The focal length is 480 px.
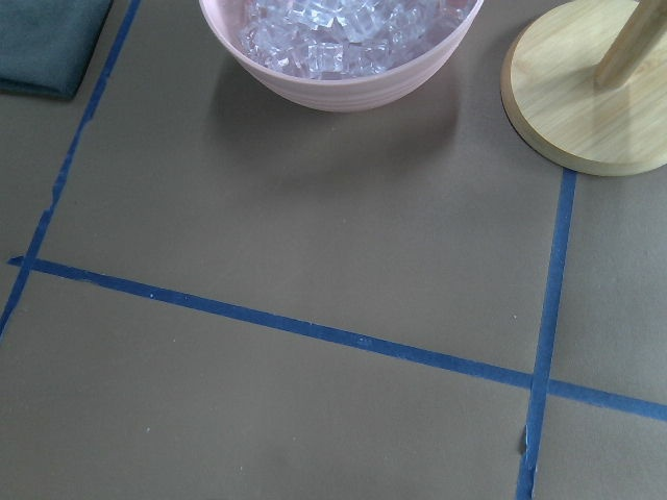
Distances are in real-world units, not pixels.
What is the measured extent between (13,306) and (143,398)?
136 mm

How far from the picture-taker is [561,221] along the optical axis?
1.145 ft

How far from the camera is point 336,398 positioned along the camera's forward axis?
13.21 inches

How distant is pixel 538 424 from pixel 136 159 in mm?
366

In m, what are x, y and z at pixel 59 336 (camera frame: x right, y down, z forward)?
(-0.212, 0.068, 0.371)

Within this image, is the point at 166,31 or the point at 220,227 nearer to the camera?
the point at 220,227

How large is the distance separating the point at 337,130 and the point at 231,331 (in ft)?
0.584

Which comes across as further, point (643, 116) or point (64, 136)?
point (64, 136)

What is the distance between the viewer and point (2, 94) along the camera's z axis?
438 millimetres

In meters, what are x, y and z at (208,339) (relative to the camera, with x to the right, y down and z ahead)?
(-0.093, 0.067, 0.357)

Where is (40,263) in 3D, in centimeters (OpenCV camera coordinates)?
(-23.9, 1.2, 38.9)

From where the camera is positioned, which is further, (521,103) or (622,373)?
(521,103)

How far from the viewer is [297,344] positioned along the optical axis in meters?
0.348

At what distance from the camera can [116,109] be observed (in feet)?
1.375

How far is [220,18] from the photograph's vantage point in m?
0.332

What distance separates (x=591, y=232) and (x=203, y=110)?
0.319m

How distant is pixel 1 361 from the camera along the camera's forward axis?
1.217ft

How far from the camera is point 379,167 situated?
1.234 feet

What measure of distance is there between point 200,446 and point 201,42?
33.5 centimetres

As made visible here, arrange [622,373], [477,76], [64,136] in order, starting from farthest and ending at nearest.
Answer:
[64,136]
[477,76]
[622,373]

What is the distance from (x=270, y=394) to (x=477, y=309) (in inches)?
6.23

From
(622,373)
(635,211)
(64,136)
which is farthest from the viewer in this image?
(64,136)

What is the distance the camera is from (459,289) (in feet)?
1.132
